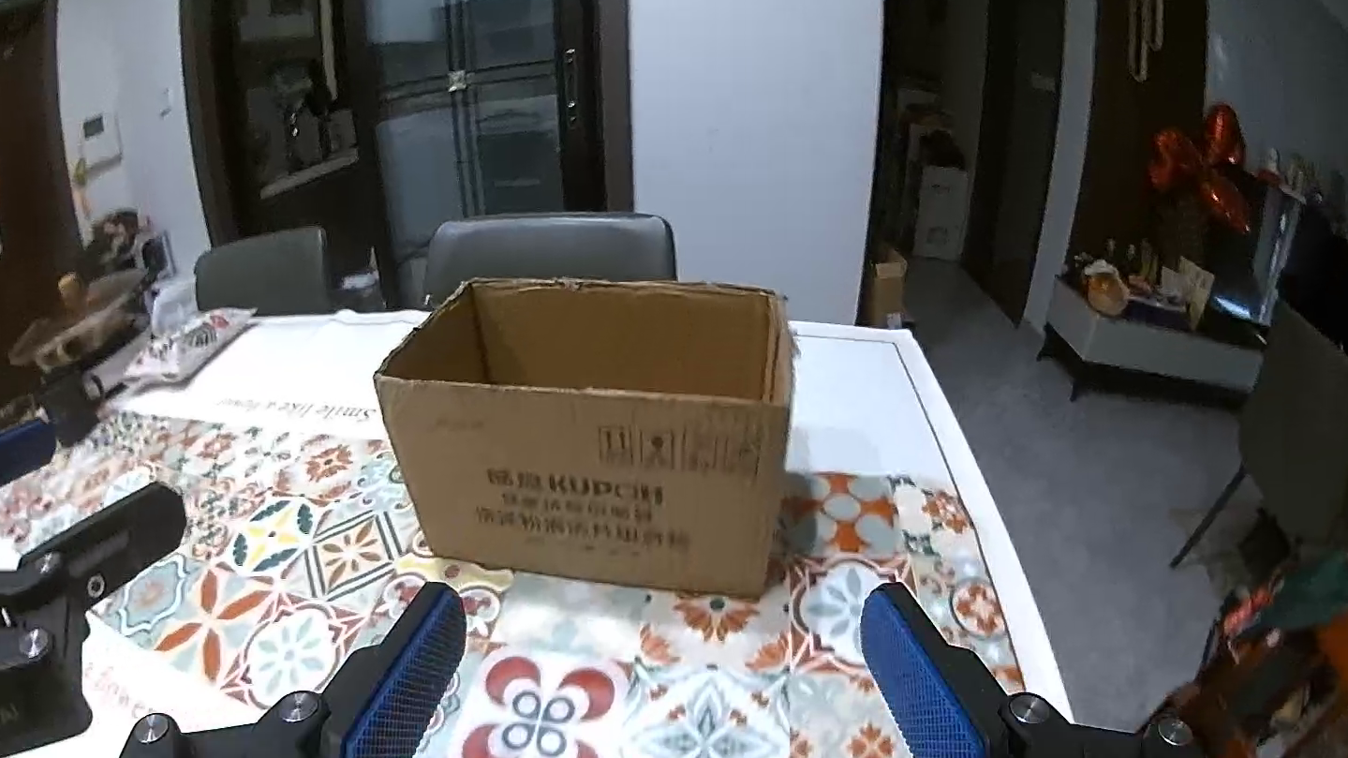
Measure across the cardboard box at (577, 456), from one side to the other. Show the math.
Physical span ≈ 20.6 cm
Opposite edges: (567, 575), (592, 282)
Span in the image = √((592 − 567)² + (575 − 282)²) = 294 px
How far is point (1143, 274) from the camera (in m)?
1.776
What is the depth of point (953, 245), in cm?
321.3
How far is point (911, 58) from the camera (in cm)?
312.9
